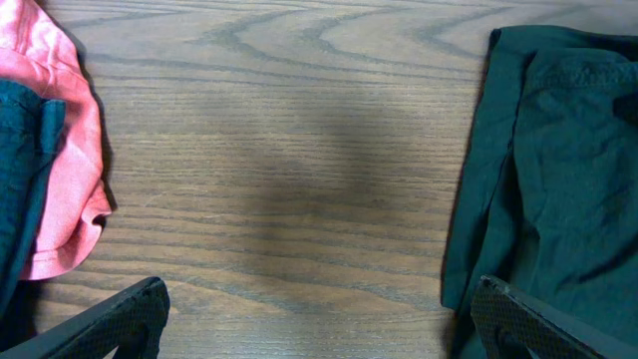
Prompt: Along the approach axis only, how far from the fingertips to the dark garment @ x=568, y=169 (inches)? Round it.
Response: 6 inches

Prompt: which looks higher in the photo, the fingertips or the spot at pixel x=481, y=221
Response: the spot at pixel x=481, y=221

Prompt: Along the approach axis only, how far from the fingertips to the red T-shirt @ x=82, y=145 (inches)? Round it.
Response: 7 inches

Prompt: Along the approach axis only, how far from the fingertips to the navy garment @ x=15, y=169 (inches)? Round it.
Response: 5 inches

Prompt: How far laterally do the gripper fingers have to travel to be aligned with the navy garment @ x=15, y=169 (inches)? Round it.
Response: 8 inches to the left

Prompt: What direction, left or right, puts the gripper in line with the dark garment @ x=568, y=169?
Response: right

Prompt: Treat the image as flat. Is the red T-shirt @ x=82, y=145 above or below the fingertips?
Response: above

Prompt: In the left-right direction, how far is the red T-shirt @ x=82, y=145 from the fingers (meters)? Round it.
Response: 0.19 meters to the left

